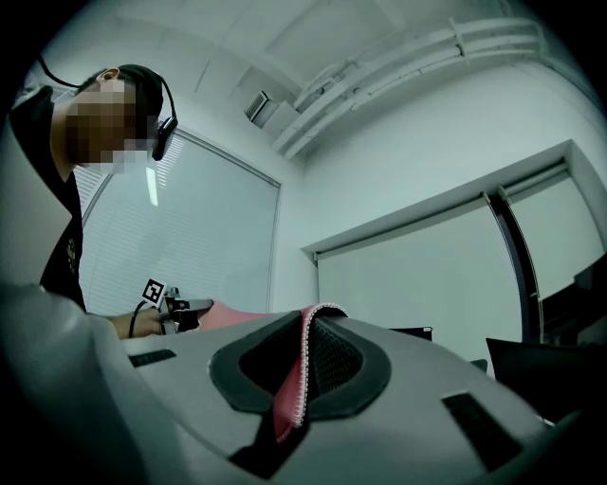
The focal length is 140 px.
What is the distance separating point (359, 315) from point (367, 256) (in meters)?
0.405

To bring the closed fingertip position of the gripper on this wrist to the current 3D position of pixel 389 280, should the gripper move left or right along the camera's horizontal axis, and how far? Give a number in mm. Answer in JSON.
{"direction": "right", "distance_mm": 524}

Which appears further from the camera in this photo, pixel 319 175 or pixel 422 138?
pixel 319 175

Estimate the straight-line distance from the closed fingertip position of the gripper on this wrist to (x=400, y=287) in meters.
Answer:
0.862

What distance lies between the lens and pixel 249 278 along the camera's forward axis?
0.852 m

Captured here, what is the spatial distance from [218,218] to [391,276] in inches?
44.51

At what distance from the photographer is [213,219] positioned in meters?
0.792

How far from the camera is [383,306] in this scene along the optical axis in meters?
0.755

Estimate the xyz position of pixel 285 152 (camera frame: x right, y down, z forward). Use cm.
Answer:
(-21.0, -101.1, 146.0)

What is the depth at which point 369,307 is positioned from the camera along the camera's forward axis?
815 mm

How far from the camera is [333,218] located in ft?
3.528

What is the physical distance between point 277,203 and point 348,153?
81.0 cm

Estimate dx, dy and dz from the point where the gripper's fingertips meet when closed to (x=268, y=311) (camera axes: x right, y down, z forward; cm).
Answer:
(-22.5, 40.0, 75.8)

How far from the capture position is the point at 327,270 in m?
1.151

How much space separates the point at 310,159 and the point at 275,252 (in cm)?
132.6

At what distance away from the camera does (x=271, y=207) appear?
1.166m

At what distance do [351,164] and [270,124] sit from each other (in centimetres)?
104.8

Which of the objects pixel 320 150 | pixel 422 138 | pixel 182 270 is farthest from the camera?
pixel 320 150

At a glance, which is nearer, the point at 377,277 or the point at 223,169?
the point at 377,277

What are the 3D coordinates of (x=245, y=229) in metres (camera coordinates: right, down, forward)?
(-0.405, -0.084, 0.932)

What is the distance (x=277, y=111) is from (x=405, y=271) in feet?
6.098

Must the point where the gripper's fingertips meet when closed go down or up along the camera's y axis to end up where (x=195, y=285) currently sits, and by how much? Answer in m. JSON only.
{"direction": "down", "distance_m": 0.173}

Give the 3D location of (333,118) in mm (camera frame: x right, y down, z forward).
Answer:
(269, -1149, 1075)

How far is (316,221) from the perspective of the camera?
47.70 inches

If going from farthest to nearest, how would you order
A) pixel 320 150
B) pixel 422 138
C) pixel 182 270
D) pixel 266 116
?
pixel 320 150 > pixel 266 116 > pixel 422 138 > pixel 182 270

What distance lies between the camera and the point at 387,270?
2.652 feet
